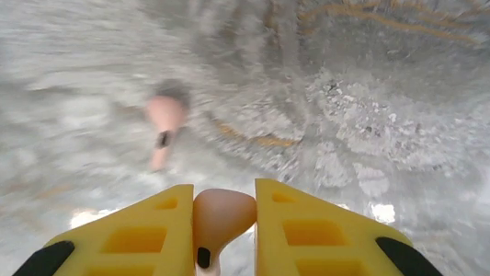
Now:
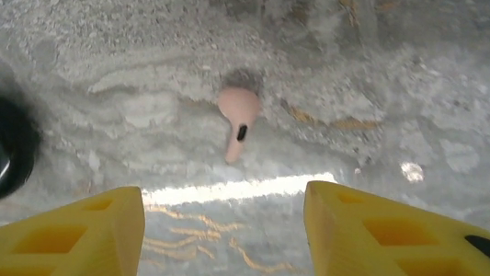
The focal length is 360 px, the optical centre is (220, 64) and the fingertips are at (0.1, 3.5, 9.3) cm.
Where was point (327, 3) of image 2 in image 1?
[254, 24]
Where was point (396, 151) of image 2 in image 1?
[313, 170]
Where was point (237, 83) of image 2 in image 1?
[166, 93]
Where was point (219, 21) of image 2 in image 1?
[155, 33]
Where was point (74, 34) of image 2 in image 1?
[20, 33]
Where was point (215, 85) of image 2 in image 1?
[147, 93]
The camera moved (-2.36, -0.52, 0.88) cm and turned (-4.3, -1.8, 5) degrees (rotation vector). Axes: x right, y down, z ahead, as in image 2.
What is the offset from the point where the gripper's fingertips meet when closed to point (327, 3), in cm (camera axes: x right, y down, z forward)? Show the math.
Match in image 1: (254, 24)
Lens distortion: small
Without the rotation = (254, 24) rotated by (4.3, 1.8, -5) degrees = (261, -7)
Parallax in x = 261 - 327 = -66 px
Pixels from centre = 261 - 220 = 41 px
Depth = (focal length × move right - pixels from centre × move ahead) / parallax = (360 × (-2.36) - 41 × 0.88) / (-66) = (-849.6 - 36.08) / (-66) = -885.68 / (-66) = 13.4 cm
Right of the camera = (x - centre x) × depth / focal length = (327 - 220) × 13.4 / 360 = 4.0 cm
Down from the camera = (y - centre y) × depth / focal length = (3 - 64) × 13.4 / 360 = -2.3 cm
Offset = (right, down, depth) - fingertips = (4.0, -2.3, 13.4) - (0.1, 3.5, 9.3) = (3.9, -5.8, 4.1) cm
Between the fingers? no
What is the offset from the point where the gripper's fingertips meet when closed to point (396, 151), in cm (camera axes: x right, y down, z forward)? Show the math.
Match in image 1: (313, 170)
Lens distortion: small
Without the rotation = (313, 170) rotated by (4.3, 1.8, -5) degrees = (331, 133)
Parallax in x = 331 - 396 = -65 px
Pixels from centre = 331 - 220 = 111 px
Depth = (focal length × move right - pixels from centre × move ahead) / parallax = (360 × (-2.36) - 111 × 0.88) / (-65) = (-849.6 - 97.68) / (-65) = -947.28 / (-65) = 14.6 cm
Right of the camera = (x - centre x) × depth / focal length = (396 - 220) × 14.6 / 360 = 7.1 cm
Down from the camera = (y - centre y) × depth / focal length = (151 - 64) × 14.6 / 360 = 3.5 cm
Offset = (right, down, depth) - fingertips = (7.1, 3.5, 14.6) - (0.1, 3.5, 9.3) = (7.0, 0.0, 5.3) cm
Between the fingers? no
